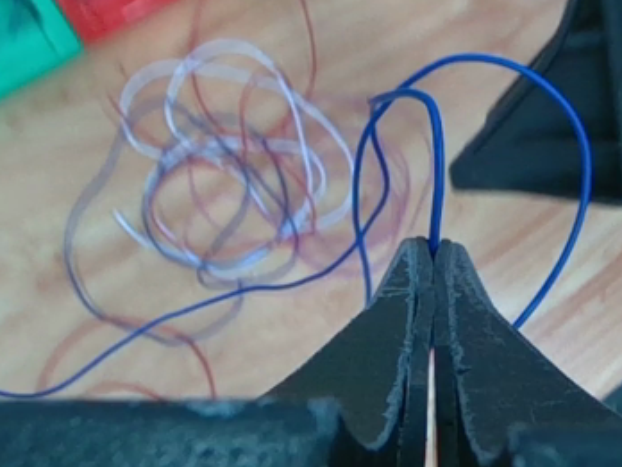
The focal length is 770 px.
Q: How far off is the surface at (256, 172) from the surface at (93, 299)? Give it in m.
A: 0.129 meters
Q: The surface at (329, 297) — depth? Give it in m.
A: 0.525 meters
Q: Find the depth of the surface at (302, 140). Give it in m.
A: 0.540 meters
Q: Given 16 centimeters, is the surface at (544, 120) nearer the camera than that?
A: no
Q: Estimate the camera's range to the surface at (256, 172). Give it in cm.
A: 53.7 centimeters
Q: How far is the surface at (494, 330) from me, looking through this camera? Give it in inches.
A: 3.8 inches
